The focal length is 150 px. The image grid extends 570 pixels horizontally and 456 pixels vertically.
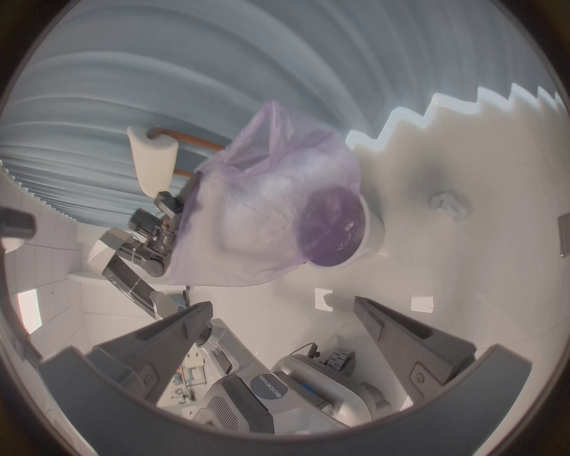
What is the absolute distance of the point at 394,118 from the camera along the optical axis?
1.522 feet

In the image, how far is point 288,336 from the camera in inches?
28.64

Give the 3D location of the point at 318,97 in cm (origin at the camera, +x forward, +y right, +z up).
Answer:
(42.8, 11.5, 45.3)

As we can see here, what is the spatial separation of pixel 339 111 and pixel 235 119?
1.264 feet

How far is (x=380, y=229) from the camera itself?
419mm

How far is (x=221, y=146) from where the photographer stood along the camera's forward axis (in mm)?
532

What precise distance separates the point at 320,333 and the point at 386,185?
0.67 metres

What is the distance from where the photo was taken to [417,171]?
41.6cm

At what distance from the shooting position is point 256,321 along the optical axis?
0.95 meters

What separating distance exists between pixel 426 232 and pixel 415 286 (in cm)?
17.2

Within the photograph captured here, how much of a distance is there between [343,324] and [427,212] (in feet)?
1.66

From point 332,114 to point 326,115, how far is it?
0.03 metres

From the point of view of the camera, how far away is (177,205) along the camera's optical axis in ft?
0.89

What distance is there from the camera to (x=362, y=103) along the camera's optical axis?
380 mm

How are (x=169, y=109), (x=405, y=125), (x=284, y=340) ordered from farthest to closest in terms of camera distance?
(x=284, y=340)
(x=405, y=125)
(x=169, y=109)

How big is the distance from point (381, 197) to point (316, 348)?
2.073 ft

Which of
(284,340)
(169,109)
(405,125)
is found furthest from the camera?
(284,340)

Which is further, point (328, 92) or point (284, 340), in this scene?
point (284, 340)

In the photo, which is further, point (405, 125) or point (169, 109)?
point (405, 125)

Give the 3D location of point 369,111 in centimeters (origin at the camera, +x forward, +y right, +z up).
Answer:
(41.3, 29.0, 40.5)

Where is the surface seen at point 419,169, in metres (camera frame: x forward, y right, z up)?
(0.410, 0.461, 0.207)

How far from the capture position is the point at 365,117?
0.42 metres
